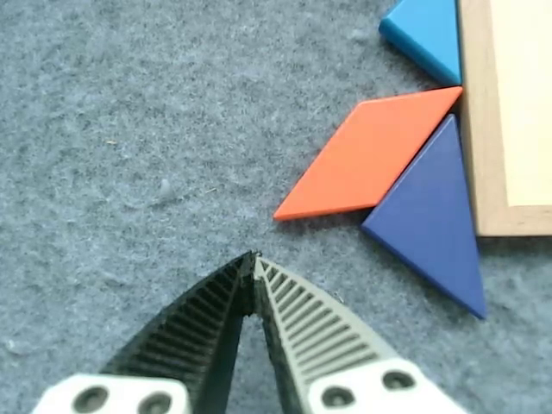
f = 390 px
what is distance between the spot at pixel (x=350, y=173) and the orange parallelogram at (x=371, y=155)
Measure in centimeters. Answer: 0.9 cm.
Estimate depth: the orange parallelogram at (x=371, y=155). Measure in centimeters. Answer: 12.6 cm.
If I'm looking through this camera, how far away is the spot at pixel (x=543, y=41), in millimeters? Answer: 129 mm.
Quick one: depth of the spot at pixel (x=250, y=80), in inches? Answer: 5.6 in.
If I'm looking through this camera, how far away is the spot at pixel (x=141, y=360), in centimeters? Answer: 8.3 cm.
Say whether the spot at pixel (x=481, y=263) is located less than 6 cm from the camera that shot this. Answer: No.
